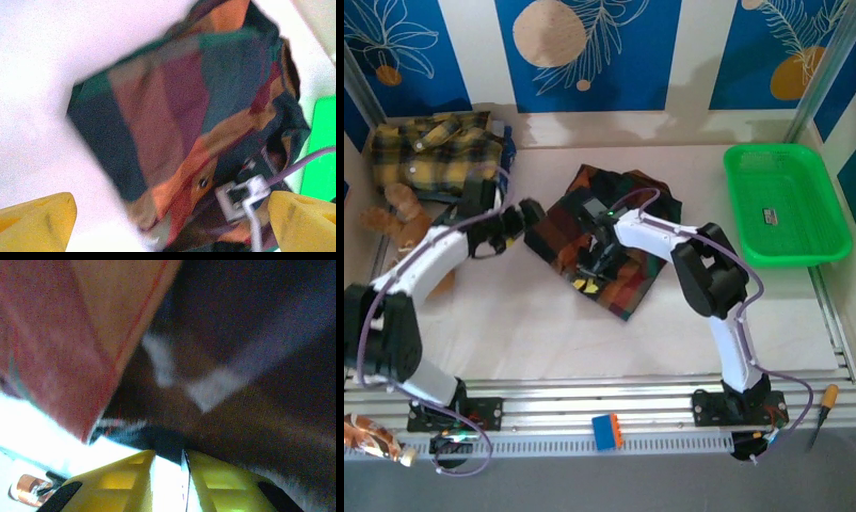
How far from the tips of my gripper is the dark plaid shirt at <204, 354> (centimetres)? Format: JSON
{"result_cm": 5.3}
